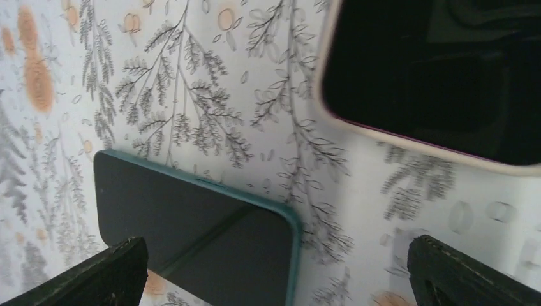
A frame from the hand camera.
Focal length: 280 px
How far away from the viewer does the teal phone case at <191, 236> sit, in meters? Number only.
0.15
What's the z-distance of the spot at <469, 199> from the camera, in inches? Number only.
4
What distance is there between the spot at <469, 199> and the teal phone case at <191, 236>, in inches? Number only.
5
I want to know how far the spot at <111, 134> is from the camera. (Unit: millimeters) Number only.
185
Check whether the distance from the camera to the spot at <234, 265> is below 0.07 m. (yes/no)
No
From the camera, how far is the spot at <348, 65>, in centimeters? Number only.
10
